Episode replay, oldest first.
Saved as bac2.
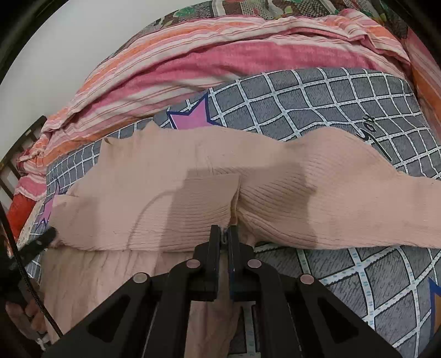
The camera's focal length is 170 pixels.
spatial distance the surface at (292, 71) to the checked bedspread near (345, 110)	92 mm.
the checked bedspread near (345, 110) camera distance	172 mm.
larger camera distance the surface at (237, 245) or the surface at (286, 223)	The surface at (286, 223).
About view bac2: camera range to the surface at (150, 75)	234 mm.
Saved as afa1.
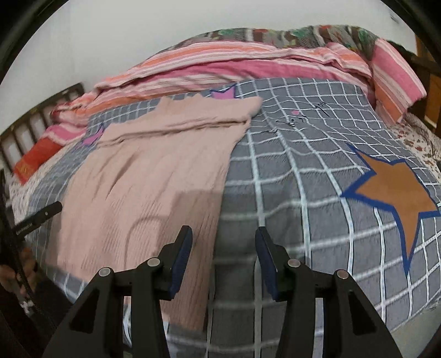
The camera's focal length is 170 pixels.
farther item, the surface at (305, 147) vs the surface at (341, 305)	The surface at (305, 147).
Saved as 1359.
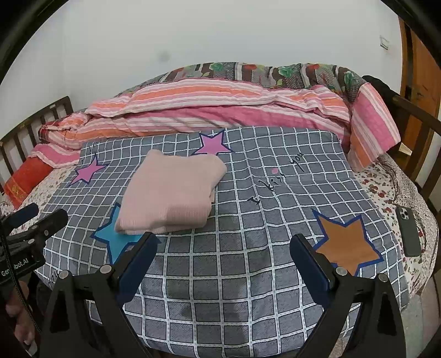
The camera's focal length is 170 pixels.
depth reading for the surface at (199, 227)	274 mm.
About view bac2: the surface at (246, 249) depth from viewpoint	91 mm.
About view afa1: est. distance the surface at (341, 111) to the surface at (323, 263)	370 mm.
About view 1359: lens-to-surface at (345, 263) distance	214 mm.
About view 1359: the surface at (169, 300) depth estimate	204 mm.
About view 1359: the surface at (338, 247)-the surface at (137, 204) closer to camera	The surface at (338, 247).
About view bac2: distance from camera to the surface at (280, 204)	123 mm.
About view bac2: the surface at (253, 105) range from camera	211 mm.
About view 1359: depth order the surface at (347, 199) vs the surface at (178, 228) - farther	The surface at (347, 199).
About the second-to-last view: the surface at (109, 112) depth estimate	496 mm.
